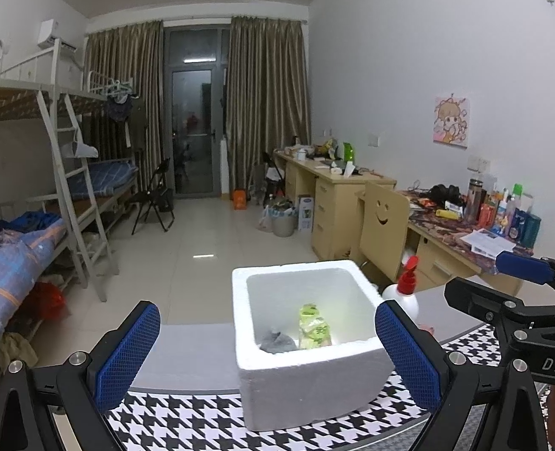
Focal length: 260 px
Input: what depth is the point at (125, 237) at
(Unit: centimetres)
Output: roughly 243 cm
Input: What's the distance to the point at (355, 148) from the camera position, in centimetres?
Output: roughly 249 cm
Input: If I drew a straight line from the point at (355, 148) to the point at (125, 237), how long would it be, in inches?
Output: roughly 101 in
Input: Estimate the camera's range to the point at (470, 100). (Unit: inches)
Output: roughly 42 in
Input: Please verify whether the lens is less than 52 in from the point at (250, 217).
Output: no
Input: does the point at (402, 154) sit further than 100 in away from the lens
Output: no
